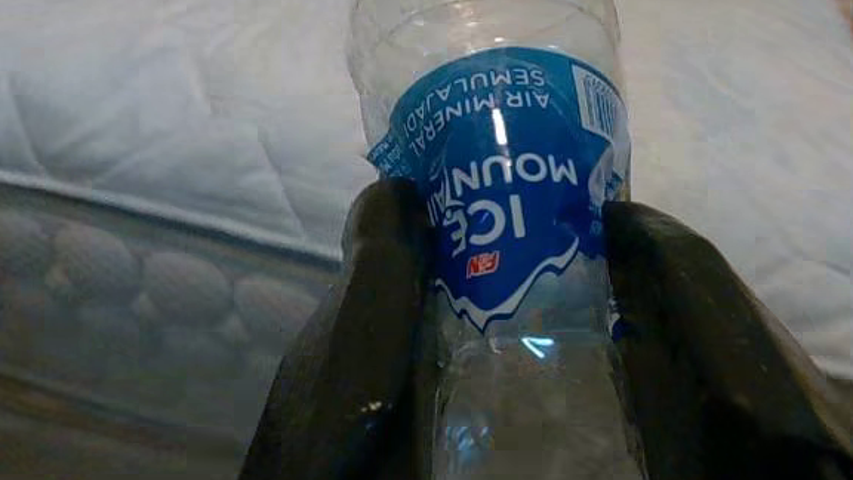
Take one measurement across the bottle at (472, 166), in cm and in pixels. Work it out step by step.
True size ~ 4.3 cm
Endpoints: (381, 172), (627, 156)
Size in the image = sqrt((627 - 381)**2 + (172 - 156)**2) = 247 px
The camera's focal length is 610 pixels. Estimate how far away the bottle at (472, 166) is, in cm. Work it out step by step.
Distance = focal length * true size / size in the image = 610 * 4.3 / 247 = 10.6 cm
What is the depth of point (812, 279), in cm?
35.8
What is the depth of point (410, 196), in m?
0.092
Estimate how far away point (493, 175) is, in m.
0.088
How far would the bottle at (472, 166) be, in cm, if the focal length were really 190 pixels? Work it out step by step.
Distance = focal length * true size / size in the image = 190 * 4.3 / 247 = 3.3 cm
